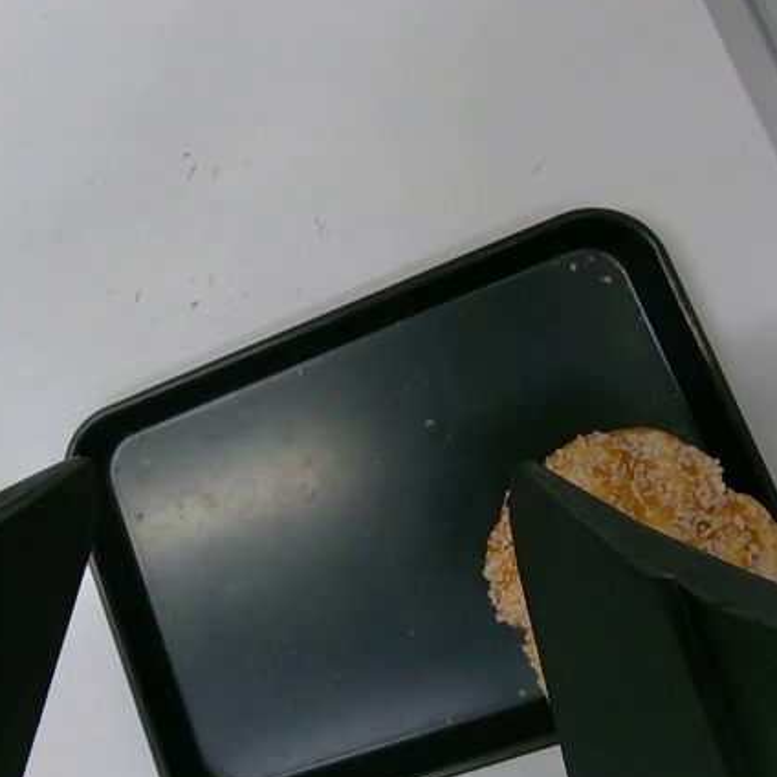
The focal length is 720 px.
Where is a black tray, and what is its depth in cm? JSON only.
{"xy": [305, 490], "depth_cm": 39.7}
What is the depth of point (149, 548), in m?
0.413
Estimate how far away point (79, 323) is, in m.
0.432
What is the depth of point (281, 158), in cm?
41.4
